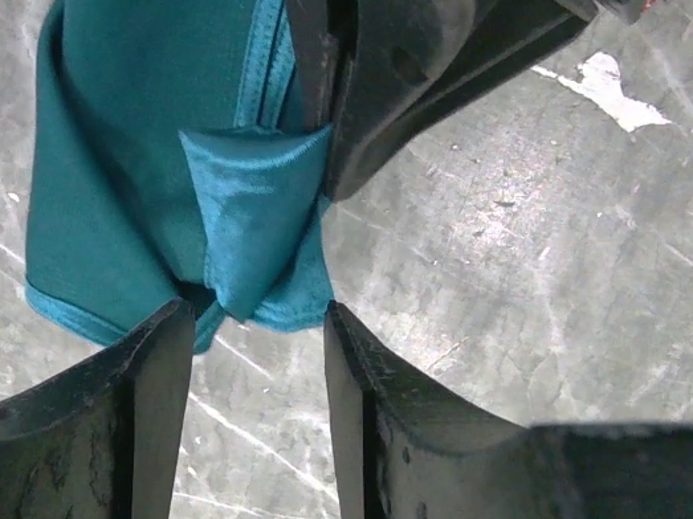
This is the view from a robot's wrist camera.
> Say how far the tool tip is from the cloth at (178, 207).
About 60 millimetres from the cloth at (178, 207).
